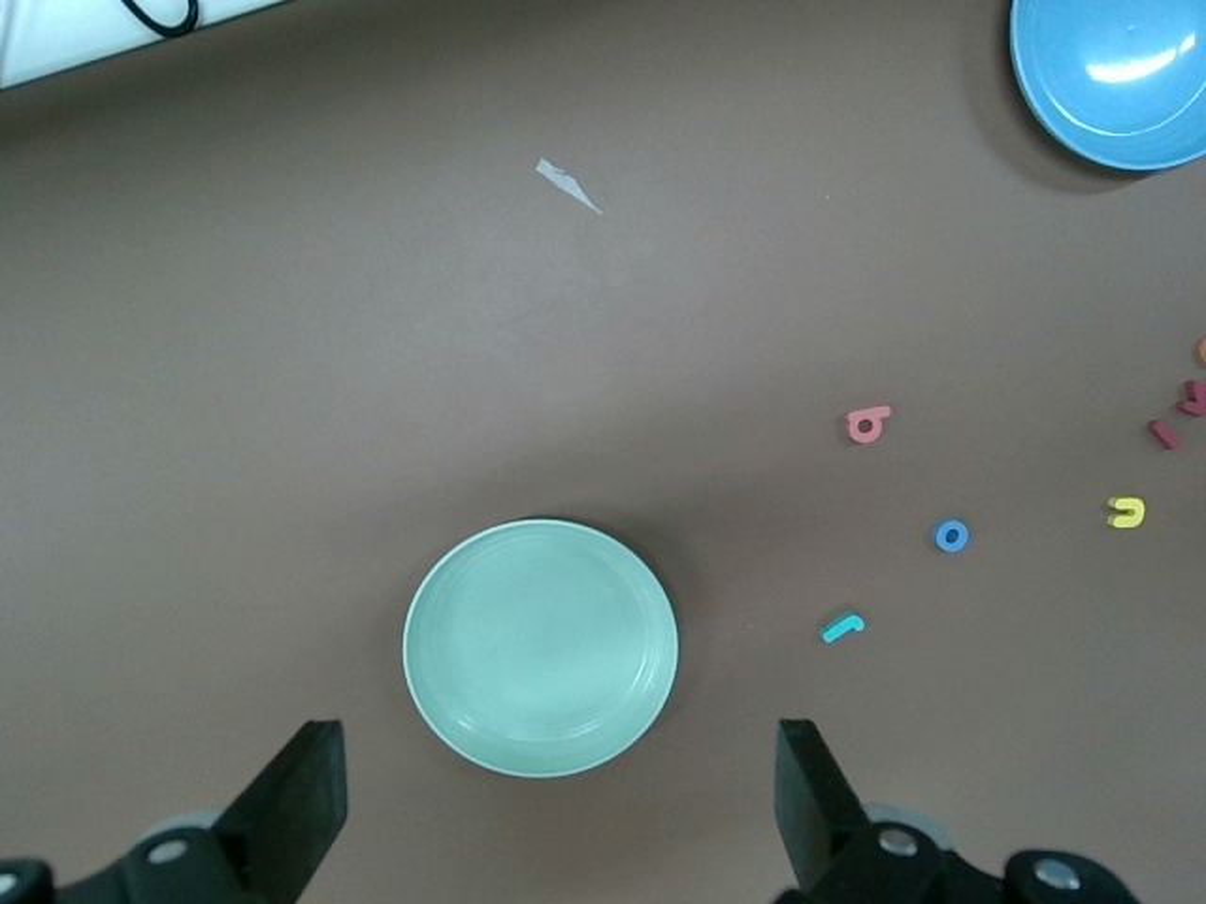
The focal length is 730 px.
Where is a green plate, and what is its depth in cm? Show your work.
Position in the image: (541, 635)
Opposite edges: (413, 606), (667, 690)
Apparent span = √((667 - 413)² + (690 - 606)²) = 268 px
Physical span ≈ 19.6 cm
Depth = focal length · physical span / apparent span = 730 · 19.6 / 268 = 53.4 cm
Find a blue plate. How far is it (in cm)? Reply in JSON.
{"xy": [1112, 70], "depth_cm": 50.8}
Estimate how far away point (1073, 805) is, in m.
0.600
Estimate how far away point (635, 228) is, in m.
0.509
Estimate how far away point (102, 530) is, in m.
0.519
